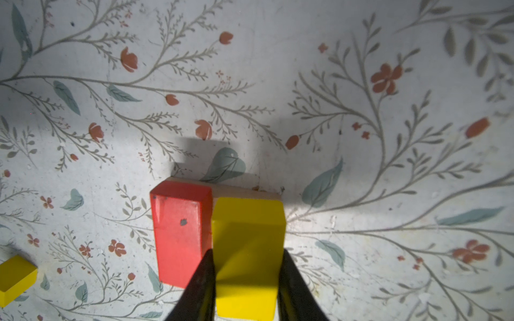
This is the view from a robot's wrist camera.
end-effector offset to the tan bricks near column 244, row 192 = Left by 1 millimeter / up by 19 millimeters / forward by 29 millimeters.
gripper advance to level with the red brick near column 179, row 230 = 8 millimeters.
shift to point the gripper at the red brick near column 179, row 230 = Left by 35 millimeters / up by 11 millimeters.
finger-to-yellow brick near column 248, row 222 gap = 35 millimeters.
